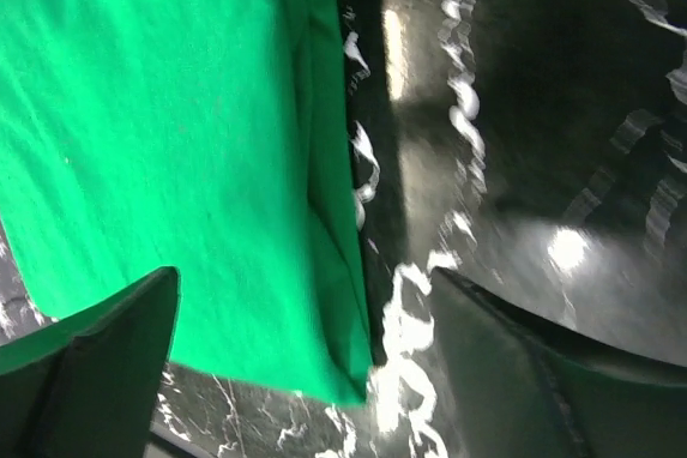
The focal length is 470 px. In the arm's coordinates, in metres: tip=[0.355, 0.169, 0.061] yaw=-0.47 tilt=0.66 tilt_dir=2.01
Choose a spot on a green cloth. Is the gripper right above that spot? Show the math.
Green cloth: at (216, 42)
Going straight down, the gripper lands at: (370, 213)
Offset right in the picture ≈ -0.046 m
Offset up in the picture ≈ 0.065 m
Picture right, in the arm's axes = (cos(yaw), sin(yaw)) = (cos(-0.47), sin(-0.47)) = (0.892, -0.453)
Picture up, in the arm's axes = (-sin(yaw), cos(yaw)) = (0.453, 0.892)
Move = offset right × picture right + offset up × picture up = -0.046 × (0.892, -0.453) + 0.065 × (0.453, 0.892) = (-0.012, 0.079) m
New position = tip + move = (0.355, 0.169) + (-0.012, 0.079) = (0.343, 0.248) m
Length of the move = √((-0.012)² + 0.079²) = 0.080 m
Lined up (within 0.02 m)? 0.080 ≥ 0.02, so no
